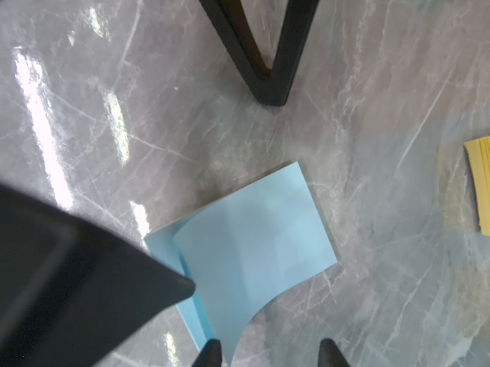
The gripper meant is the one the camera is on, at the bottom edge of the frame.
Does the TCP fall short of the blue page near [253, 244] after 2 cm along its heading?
yes
